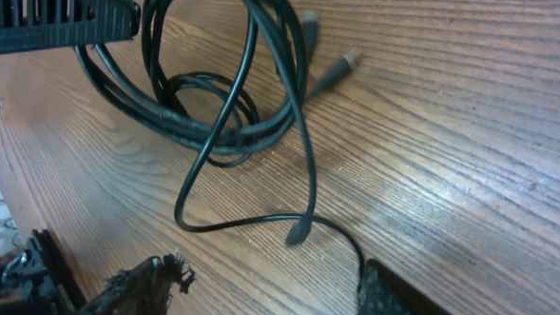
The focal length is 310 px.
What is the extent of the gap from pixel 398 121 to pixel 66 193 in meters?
0.468

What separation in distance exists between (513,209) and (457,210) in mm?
29

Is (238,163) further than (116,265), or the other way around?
(116,265)

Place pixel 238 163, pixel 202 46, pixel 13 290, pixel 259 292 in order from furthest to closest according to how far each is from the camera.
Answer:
pixel 13 290
pixel 202 46
pixel 238 163
pixel 259 292

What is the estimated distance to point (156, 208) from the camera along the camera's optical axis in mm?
340

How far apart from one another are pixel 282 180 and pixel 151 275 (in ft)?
0.630

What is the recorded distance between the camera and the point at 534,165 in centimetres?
18.4

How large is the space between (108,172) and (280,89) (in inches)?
10.58

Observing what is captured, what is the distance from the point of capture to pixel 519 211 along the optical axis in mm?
183

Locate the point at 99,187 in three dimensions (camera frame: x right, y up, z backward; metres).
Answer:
(-0.243, -0.040, -0.404)

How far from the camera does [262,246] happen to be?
0.264 m

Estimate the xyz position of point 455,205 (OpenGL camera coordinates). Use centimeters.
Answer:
(11.2, -3.0, -20.0)

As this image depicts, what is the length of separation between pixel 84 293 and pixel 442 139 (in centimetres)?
43.8

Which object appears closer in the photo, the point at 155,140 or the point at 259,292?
the point at 259,292

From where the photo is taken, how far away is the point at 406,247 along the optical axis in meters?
0.209

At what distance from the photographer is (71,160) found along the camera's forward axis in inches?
17.94

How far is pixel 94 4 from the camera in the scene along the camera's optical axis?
0.128 m

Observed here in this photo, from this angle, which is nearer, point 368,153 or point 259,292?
point 368,153

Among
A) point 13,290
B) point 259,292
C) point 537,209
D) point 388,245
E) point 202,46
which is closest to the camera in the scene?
point 537,209

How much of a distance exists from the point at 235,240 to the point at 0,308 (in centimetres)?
26.9

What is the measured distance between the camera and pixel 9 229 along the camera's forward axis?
222.7 cm

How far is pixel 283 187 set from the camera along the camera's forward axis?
26.4cm

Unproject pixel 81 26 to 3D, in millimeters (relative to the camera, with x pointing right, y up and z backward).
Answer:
(-86, 56, -129)
